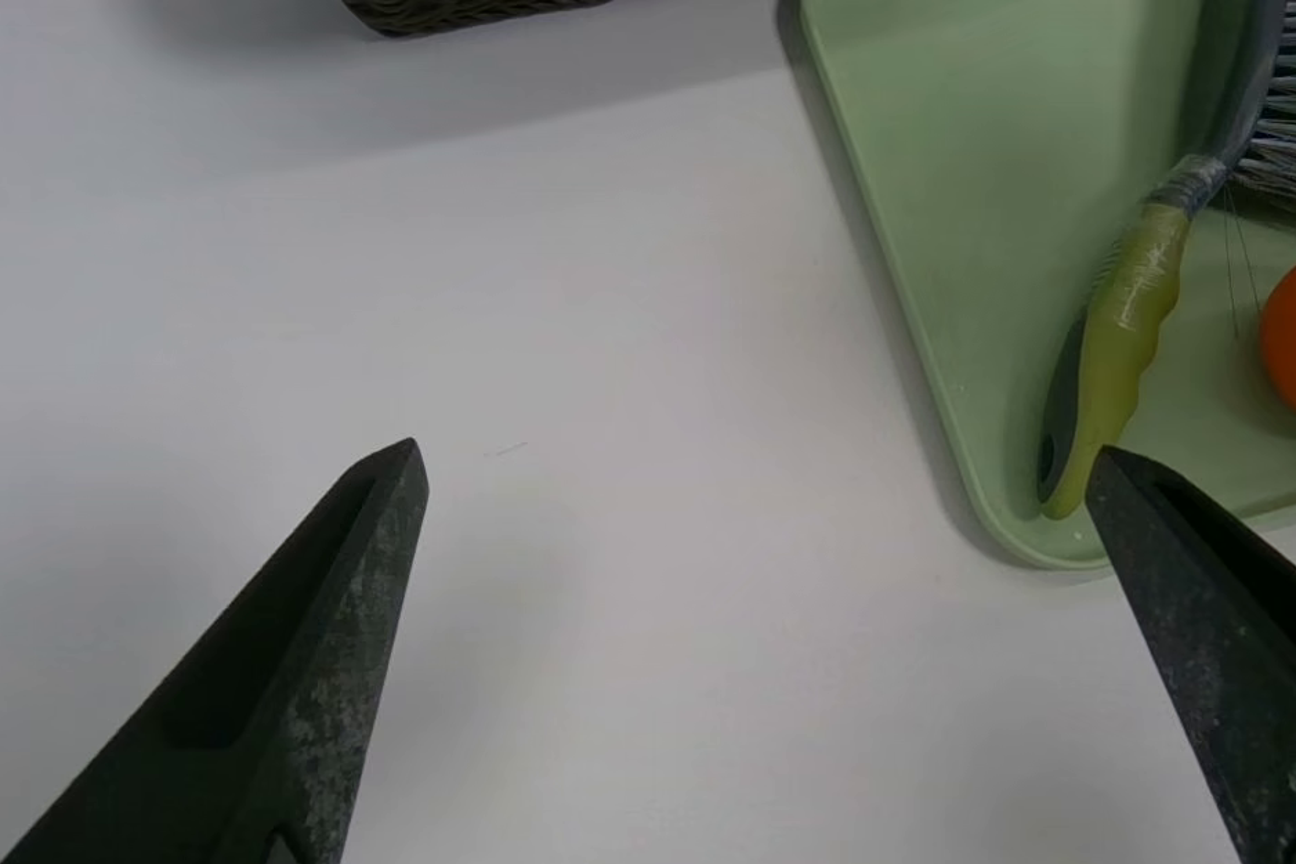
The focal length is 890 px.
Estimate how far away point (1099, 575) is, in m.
0.30
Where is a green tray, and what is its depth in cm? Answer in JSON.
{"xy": [1003, 98], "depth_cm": 35.4}
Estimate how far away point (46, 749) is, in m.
0.28
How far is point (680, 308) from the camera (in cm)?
32.7
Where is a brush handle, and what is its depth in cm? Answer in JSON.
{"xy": [1132, 302], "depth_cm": 29.9}
